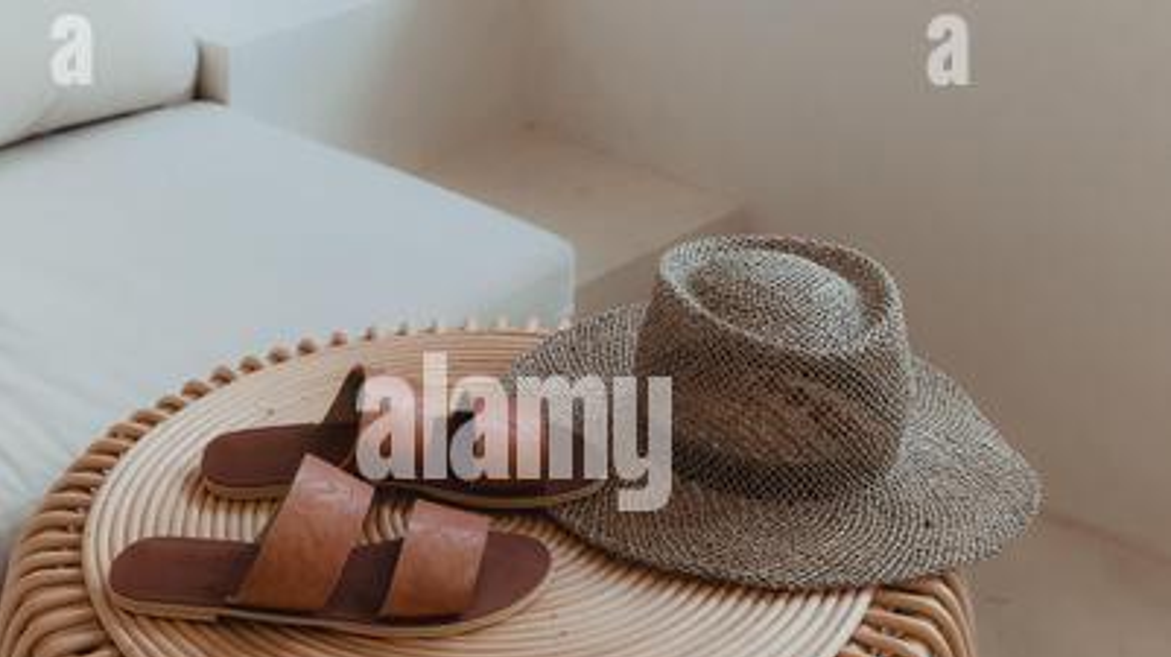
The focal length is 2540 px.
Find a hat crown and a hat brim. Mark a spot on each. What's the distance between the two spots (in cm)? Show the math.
Hat crown: at (778, 363), depth ≈ 150.6 cm
Hat brim: at (810, 535), depth ≈ 152.6 cm
Offset across the image ≈ 10.5 cm
Depth offset = 152.6 - 150.6 = 2.0 cm
Total distance = √(offset across the image² + depth offset²) = √(10.5² + 2.0²) = 10.7 cm
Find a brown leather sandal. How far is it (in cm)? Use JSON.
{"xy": [337, 570], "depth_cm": 144.4}
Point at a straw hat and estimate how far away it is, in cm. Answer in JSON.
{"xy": [792, 424], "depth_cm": 151.8}
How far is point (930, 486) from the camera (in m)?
1.58
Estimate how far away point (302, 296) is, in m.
1.88
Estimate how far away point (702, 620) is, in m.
1.47
